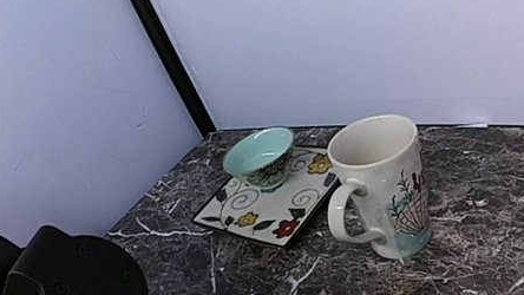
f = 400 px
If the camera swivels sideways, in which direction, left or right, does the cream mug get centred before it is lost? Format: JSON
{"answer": "right"}
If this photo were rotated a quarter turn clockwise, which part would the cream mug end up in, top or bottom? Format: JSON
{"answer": "bottom"}
